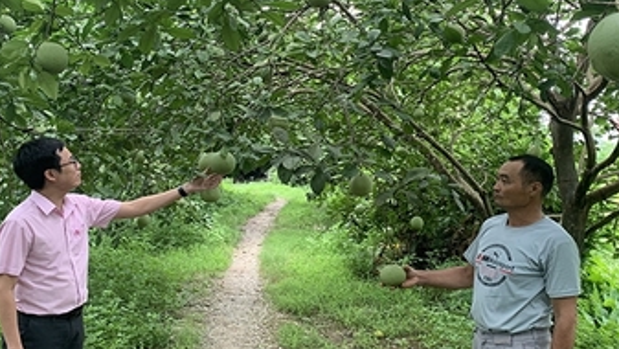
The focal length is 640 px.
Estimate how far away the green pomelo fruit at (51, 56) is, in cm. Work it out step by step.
Edges: (34, 58), (69, 58)
Physical size ≈ 12.0 cm
Size in the image = 69 - 34 = 35 px
Distance from the camera = focal length * physical size / size in the image = 640 * 12.0 / 35 = 219.4 cm
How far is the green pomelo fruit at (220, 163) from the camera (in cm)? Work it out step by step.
Edges: (208, 166), (236, 166)
Physical size ≈ 11.7 cm
Size in the image = 236 - 208 = 28 px
Distance from the camera = focal length * physical size / size in the image = 640 * 11.7 / 28 = 267.4 cm
